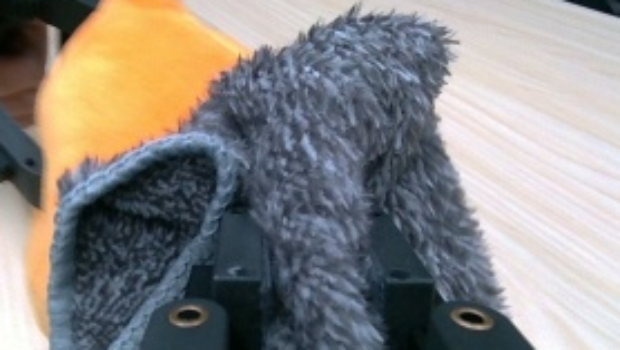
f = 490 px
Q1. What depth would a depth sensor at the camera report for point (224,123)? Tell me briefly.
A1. Close to 9.7 cm.

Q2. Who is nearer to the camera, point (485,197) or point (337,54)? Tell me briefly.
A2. Looks like point (337,54).

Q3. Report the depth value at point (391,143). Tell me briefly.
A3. Around 9.9 cm.

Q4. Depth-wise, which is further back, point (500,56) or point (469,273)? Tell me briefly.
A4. Farther: point (500,56)

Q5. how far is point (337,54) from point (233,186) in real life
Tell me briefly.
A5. About 3.5 cm, straight-line.

